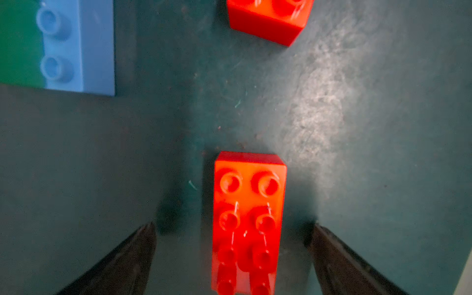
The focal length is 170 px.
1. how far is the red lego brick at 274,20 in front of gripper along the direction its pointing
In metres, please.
In the pointing direction, the distance still to close between the jaws and the red lego brick at 274,20 is 0.016 metres.
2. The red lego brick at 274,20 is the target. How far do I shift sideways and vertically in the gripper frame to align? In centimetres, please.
To center the red lego brick at 274,20 on the tool axis, the gripper moves 1.6 centimetres to the right and 9.9 centimetres up.
